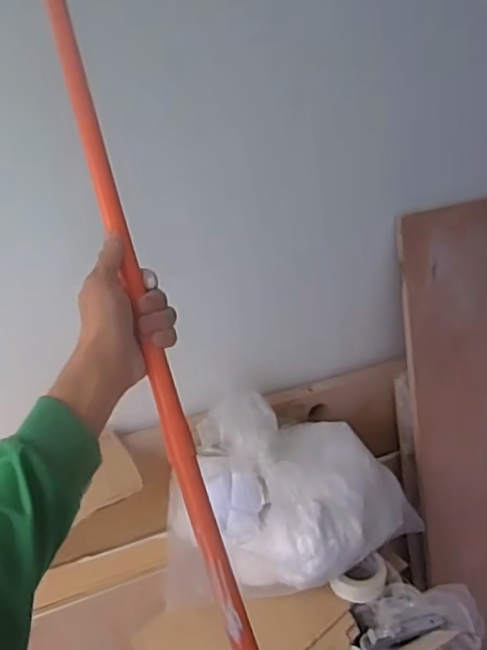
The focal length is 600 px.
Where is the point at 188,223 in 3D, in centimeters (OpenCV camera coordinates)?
(-12.3, -21.6, 131.1)

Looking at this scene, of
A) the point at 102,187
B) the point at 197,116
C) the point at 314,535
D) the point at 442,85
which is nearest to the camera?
the point at 102,187

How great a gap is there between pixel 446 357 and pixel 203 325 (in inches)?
25.90

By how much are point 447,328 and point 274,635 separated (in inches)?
33.42

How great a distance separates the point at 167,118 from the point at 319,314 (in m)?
0.57

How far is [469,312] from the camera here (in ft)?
5.26

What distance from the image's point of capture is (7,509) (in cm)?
37.9

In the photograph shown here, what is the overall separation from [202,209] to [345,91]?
375 millimetres

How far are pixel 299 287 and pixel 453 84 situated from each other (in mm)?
553

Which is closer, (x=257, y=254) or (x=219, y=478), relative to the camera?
(x=219, y=478)

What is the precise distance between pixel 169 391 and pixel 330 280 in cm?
101.7

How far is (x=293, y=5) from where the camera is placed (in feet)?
4.02

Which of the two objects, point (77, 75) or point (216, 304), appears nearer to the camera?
point (77, 75)

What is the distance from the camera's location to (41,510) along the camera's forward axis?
39.6 cm

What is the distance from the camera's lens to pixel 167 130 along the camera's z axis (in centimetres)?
126.2

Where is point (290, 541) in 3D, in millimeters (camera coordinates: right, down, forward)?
(88, 412, 1135)

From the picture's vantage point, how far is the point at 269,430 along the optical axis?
4.251 feet

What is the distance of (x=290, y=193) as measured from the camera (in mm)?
1358

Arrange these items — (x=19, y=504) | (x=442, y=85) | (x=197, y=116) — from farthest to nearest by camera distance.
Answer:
(x=442, y=85)
(x=197, y=116)
(x=19, y=504)

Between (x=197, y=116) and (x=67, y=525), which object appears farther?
(x=197, y=116)

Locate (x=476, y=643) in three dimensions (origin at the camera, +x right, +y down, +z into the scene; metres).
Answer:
(0.466, 0.648, 1.244)

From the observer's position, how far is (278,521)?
1.20 metres

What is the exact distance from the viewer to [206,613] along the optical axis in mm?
1255
